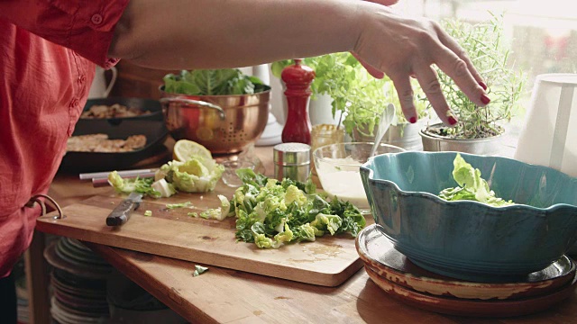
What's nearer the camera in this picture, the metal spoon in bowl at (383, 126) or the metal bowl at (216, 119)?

metal spoon in bowl

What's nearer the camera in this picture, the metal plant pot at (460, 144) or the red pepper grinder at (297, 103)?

metal plant pot

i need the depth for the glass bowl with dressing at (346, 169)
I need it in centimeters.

200.6

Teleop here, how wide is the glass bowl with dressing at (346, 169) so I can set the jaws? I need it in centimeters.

15.1

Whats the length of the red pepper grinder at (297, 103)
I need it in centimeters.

18.5

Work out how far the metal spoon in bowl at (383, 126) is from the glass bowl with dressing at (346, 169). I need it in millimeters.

111

